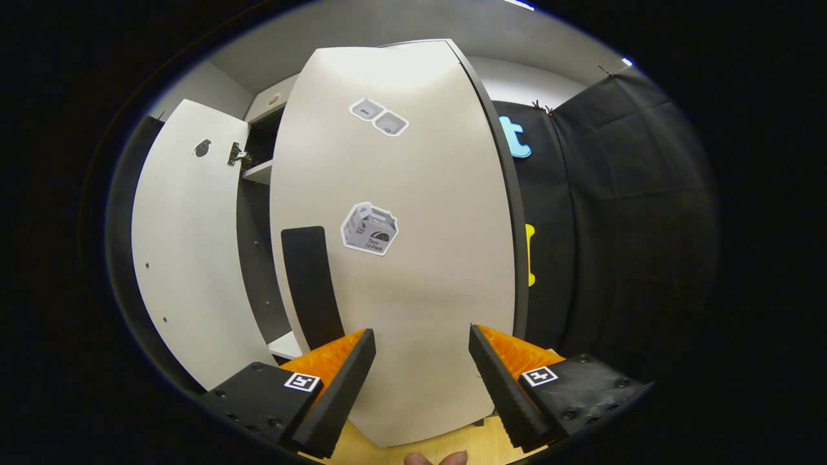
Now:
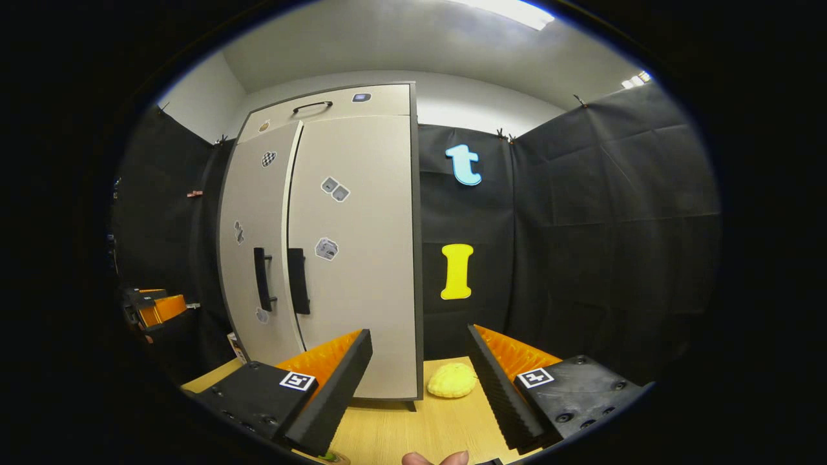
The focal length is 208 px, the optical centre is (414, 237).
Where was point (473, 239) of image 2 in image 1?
[534, 218]
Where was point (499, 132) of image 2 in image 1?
[535, 103]
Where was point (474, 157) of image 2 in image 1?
[518, 129]
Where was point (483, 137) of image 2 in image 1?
[521, 109]
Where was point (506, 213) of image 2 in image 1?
[561, 188]
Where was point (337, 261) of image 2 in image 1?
[399, 250]
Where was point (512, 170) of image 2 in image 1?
[558, 141]
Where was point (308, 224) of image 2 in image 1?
[345, 194]
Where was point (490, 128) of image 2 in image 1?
[525, 100]
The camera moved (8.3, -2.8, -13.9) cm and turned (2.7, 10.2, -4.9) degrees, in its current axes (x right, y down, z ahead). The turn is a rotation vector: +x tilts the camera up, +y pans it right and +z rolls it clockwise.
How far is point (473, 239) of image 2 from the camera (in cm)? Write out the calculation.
Match in image 1: (534, 218)
Lens distortion: too large to triangulate
Depth ≈ 106.7 cm
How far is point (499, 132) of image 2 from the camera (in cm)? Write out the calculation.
Match in image 1: (535, 103)
Lens distortion: too large to triangulate
Depth ≈ 120.5 cm
